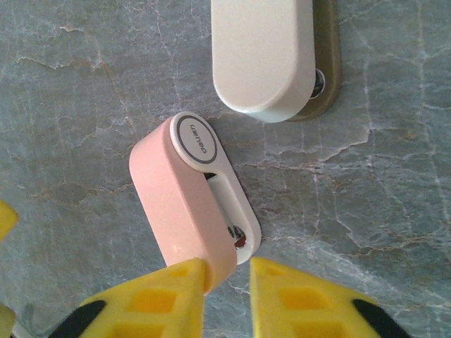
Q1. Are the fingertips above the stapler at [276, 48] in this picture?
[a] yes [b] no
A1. [b]

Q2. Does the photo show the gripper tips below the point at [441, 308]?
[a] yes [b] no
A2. [b]

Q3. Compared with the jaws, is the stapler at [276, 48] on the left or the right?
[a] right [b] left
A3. [a]

